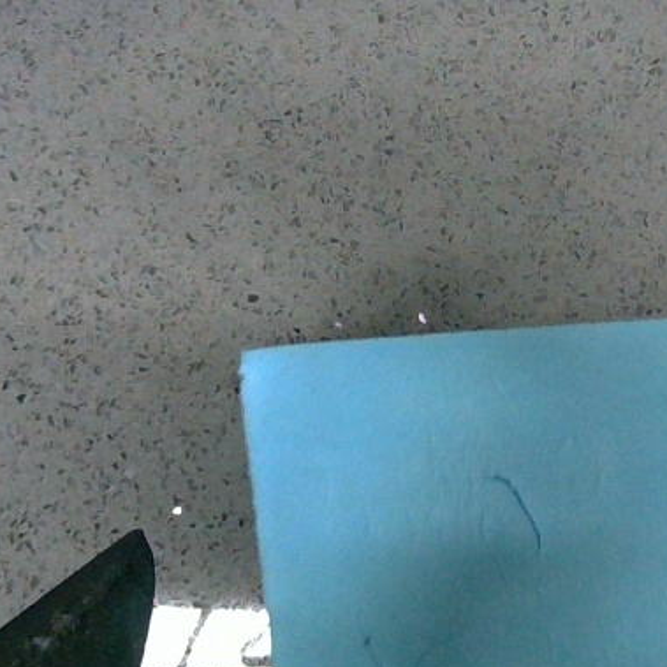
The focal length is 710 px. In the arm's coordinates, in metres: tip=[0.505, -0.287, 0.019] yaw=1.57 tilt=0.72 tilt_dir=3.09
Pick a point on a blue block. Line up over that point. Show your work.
Blue block: at (502, 541)
Where the gripper would land: (438, 580)
Gap right in the picture: about 0.004 m
Gap up in the picture: about 0.005 m
Picture right, in the arm's axes = (cos(yaw), sin(yaw)) = (cos(1.57), sin(1.57)) = (0.001, 1.000)
Picture up, in the arm's axes = (-sin(yaw), cos(yaw)) = (-1.000, 0.001)
Move = gap right * picture right + gap up * picture up = 0.004 * (0.001, 1.000) + 0.005 * (-1.000, 0.001) = (-0.005, 0.004) m
Goal = tip + move = (0.505, -0.287) + (-0.005, 0.004) = (0.500, -0.283) m
Distance to move = sqrt((-0.005)^2 + 0.004^2) = 0.006 m
Lined up to begin with (within 0.02 m)? 0.006 < 0.02, so yes
